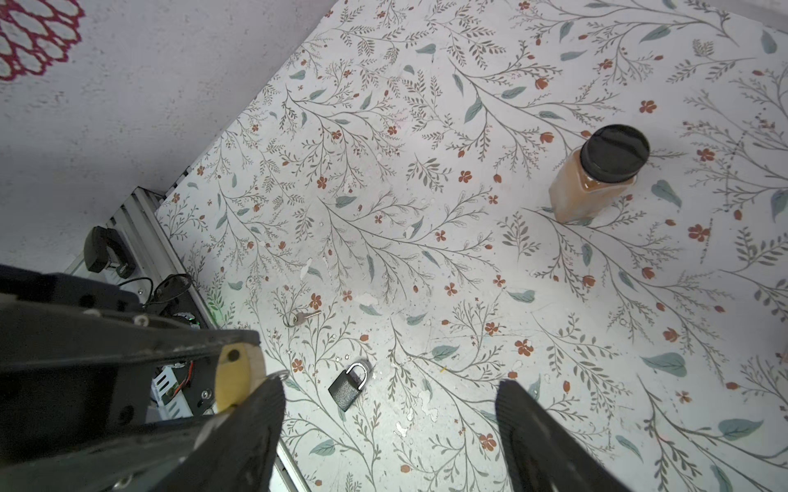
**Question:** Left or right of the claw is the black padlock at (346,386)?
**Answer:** left

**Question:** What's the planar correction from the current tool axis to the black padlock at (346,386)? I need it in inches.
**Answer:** left 2.0, down 7.8

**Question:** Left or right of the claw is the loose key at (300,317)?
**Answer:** left

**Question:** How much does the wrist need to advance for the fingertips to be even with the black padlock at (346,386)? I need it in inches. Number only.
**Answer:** 6.0

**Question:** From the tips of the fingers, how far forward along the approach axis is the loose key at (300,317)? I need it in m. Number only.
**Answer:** 0.223

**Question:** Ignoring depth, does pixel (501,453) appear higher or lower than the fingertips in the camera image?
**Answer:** lower

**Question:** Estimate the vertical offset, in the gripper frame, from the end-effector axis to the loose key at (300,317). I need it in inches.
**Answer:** down 6.5

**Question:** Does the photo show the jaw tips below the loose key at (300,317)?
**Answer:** yes

